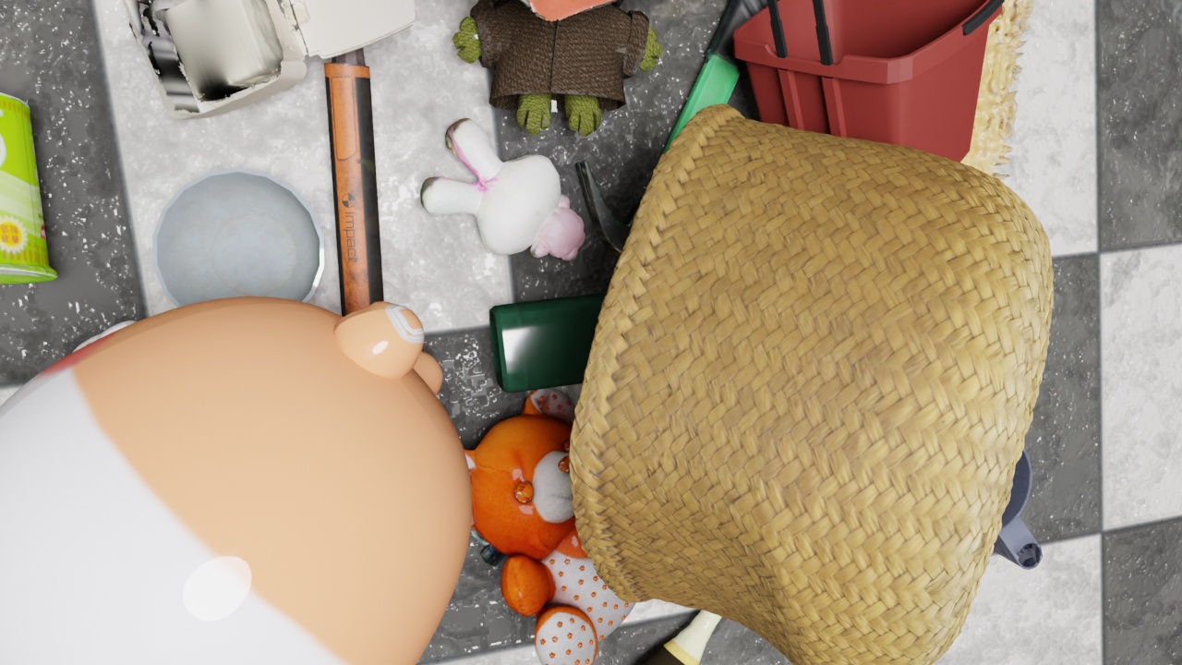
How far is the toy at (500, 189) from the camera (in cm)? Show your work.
Opposite edges: (426, 180), (577, 255)
Actual size ≈ 11.9 cm
Apparent size = sqrt((577 - 426)^2 + (255 - 180)^2) = 169 px
Focal length ≈ 850 px
Distance from the camera = focal length * actual size / apparent size = 850 * 11.9 / 169 = 59.9 cm
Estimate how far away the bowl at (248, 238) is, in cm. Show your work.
Opposite edges: (154, 240), (321, 240)
Actual size ≈ 11.1 cm
Apparent size = 321 - 154 = 167 px
Distance from the camera = focal length * actual size / apparent size = 850 * 11.1 / 167 = 56.5 cm
